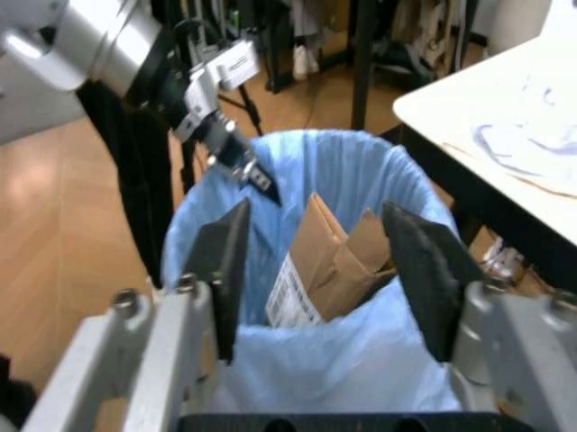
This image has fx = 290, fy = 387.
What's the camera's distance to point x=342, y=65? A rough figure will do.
2.42 metres
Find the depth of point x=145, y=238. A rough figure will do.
0.85 metres
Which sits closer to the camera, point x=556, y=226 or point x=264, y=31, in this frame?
Point x=556, y=226
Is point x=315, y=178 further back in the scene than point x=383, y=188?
Yep
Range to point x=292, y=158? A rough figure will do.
0.36 metres
